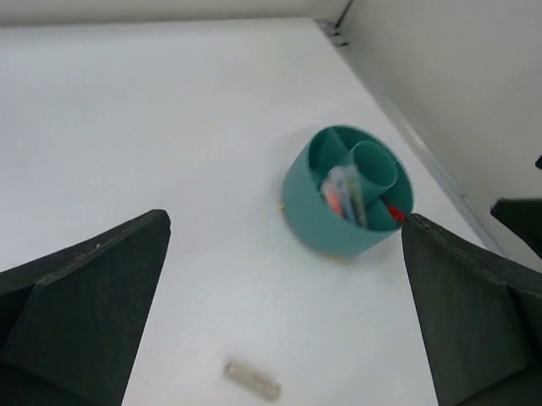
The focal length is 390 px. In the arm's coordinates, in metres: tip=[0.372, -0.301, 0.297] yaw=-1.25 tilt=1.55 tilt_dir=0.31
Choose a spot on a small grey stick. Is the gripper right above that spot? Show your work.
Small grey stick: pixel (252, 379)
Where the gripper would land: (157, 364)
Gap right in the image: about 0.091 m
Gap up in the image: about -0.005 m
Image right, in the arm's axes = (cos(yaw), sin(yaw)) = (cos(-1.25), sin(-1.25)) = (0.315, -0.949)
Image up, in the arm's axes = (-sin(yaw), cos(yaw)) = (0.949, 0.315)
Move = gap right * image right + gap up * image up = 0.091 * (0.315, -0.949) + (-0.005) * (0.949, 0.315) = (0.024, -0.088) m
Target = tip + move = (0.372, -0.301) + (0.024, -0.088) = (0.396, -0.389) m
Length of the move = sqrt(0.024^2 + (-0.088)^2) = 0.091 m
Lined up (within 0.02 m)? 0.091 >= 0.02, so no
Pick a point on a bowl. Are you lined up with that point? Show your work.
Bowl: pixel (326, 199)
Where the gripper would land: (157, 364)
Gap right in the image: about 0.124 m
Gap up in the image: about 0.156 m
Image right, in the arm's axes = (cos(yaw), sin(yaw)) = (cos(-1.25), sin(-1.25)) = (0.315, -0.949)
Image up, in the arm's axes = (-sin(yaw), cos(yaw)) = (0.949, 0.315)
Move = gap right * image right + gap up * image up = 0.124 * (0.315, -0.949) + 0.156 * (0.949, 0.315) = (0.187, -0.069) m
Target = tip + move = (0.372, -0.301) + (0.187, -0.069) = (0.559, -0.370) m
Length of the move = sqrt(0.187^2 + (-0.069)^2) = 0.199 m
Lined up (within 0.02 m)? 0.199 >= 0.02, so no
